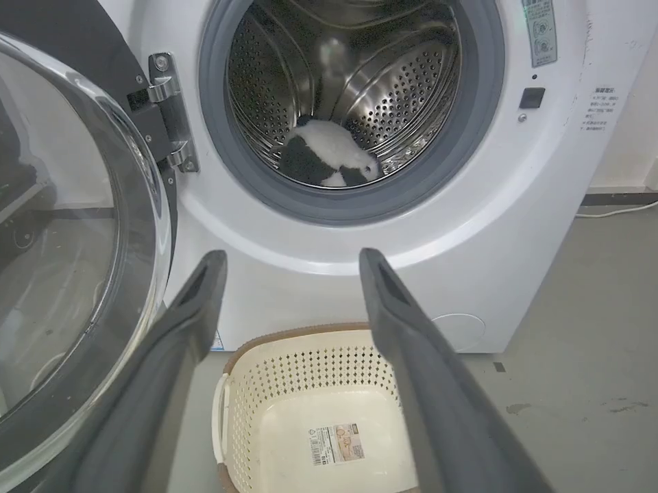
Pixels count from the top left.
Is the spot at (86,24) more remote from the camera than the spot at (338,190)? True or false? false
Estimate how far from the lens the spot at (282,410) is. approximately 58.6 centimetres
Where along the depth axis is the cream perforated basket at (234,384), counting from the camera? approximately 49.5 centimetres
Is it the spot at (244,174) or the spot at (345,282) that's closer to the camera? the spot at (244,174)
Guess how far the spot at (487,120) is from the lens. approximately 40.1 centimetres
